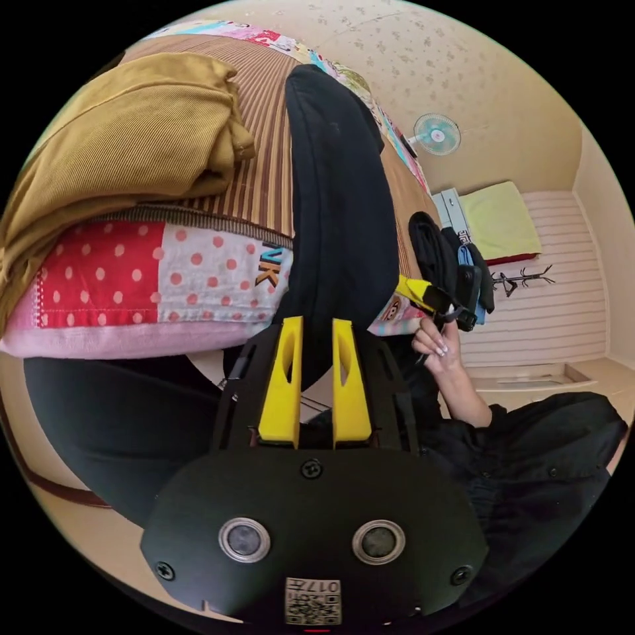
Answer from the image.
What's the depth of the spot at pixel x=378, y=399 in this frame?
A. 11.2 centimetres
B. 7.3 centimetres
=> B
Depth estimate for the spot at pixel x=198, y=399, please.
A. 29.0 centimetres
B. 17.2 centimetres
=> B
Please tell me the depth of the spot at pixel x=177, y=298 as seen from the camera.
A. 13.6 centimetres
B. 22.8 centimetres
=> A
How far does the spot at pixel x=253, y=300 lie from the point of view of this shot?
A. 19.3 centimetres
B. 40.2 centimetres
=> A
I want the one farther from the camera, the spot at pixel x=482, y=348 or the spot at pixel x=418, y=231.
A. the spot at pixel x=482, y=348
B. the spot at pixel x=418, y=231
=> A
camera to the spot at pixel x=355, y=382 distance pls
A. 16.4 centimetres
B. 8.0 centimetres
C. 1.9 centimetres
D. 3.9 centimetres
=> B
